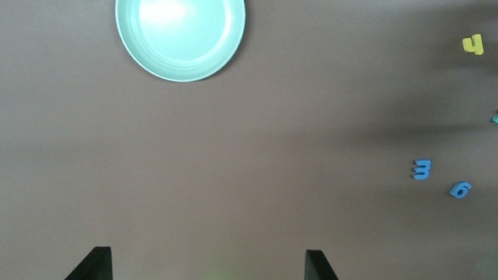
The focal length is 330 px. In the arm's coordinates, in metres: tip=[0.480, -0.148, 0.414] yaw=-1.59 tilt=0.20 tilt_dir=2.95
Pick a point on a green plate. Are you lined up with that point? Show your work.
Green plate: pixel (181, 10)
Where the gripper would land: (231, 109)
Offset right in the image ≈ -0.074 m
Offset up in the image ≈ 0.163 m
Image right, in the arm's axes = (cos(yaw), sin(yaw)) = (cos(-1.59), sin(-1.59)) = (-0.019, -1.000)
Image up, in the arm's axes = (-sin(yaw), cos(yaw)) = (1.000, -0.019)
Move = offset right * image right + offset up * image up = -0.074 * (-0.019, -1.000) + 0.163 * (1.000, -0.019) = (0.164, 0.071) m
New position = tip + move = (0.480, -0.148) + (0.164, 0.071) = (0.644, -0.077) m
Length of the move = sqrt(0.164^2 + 0.071^2) = 0.179 m
Lined up (within 0.02 m)? 0.179 >= 0.02, so no
